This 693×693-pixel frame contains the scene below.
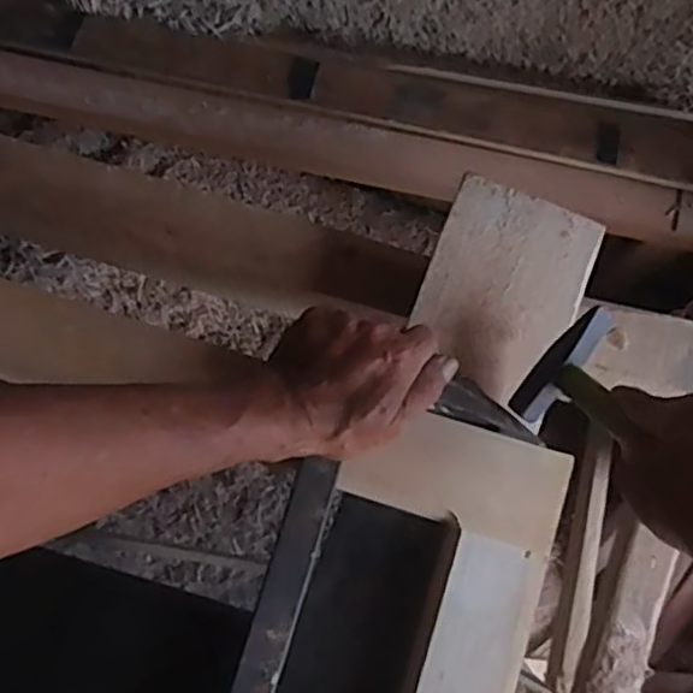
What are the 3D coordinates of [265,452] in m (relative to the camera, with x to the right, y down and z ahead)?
(-0.049, 0.064, 0.445)

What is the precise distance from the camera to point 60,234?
2.263 feet

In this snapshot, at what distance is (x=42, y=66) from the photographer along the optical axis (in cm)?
75.7

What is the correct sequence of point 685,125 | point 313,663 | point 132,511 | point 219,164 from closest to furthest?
point 313,663 → point 685,125 → point 219,164 → point 132,511

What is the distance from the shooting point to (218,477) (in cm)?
119.5

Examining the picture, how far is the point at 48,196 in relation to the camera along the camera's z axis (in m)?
0.648

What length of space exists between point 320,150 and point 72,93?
0.258 m

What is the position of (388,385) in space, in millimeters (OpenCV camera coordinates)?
(26, 25, 469)

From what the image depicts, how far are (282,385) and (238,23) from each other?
0.475 meters

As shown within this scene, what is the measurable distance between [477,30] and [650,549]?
53.1 centimetres

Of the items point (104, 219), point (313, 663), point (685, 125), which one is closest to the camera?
point (313, 663)

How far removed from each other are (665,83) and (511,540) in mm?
520

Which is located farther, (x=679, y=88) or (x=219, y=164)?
(x=219, y=164)

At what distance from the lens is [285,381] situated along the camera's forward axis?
47.0 centimetres

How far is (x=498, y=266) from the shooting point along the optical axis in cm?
56.1

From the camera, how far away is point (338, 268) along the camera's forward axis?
0.633 m

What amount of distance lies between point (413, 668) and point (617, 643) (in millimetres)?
273

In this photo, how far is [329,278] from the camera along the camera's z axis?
25.01 inches

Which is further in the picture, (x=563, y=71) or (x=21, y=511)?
(x=563, y=71)

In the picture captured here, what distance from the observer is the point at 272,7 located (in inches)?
30.92

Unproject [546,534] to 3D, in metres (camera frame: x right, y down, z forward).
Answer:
(0.134, 0.126, 0.497)

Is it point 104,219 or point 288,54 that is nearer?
point 104,219

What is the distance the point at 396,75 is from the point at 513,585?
1.654 feet
